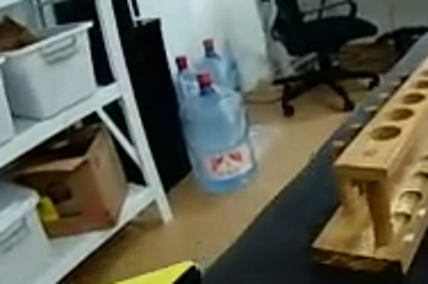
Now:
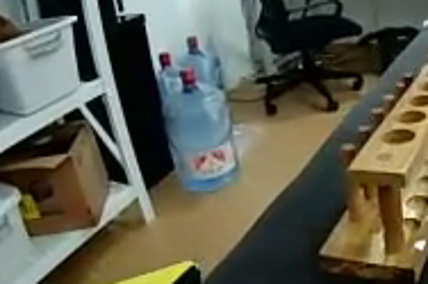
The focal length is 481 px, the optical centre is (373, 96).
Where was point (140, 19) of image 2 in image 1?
[155, 23]
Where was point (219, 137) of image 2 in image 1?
[236, 138]
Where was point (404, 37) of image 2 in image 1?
[416, 36]
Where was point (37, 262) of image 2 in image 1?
[56, 263]
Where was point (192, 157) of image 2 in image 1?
[209, 159]
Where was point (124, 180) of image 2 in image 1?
[141, 182]
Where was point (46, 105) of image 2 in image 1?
[63, 109]
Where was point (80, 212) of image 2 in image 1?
[99, 213]
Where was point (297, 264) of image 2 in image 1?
[294, 260]
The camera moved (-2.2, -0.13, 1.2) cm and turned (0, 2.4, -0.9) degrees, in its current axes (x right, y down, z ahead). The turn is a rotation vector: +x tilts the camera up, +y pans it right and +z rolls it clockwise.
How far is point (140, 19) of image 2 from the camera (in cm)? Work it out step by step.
Match in image 1: (155, 23)
Lens distortion: too large to triangulate
Estimated depth: about 175.6 cm
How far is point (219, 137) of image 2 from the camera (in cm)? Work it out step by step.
Match in image 1: (236, 138)
Lens distortion: too large to triangulate
Estimated depth: about 181.1 cm
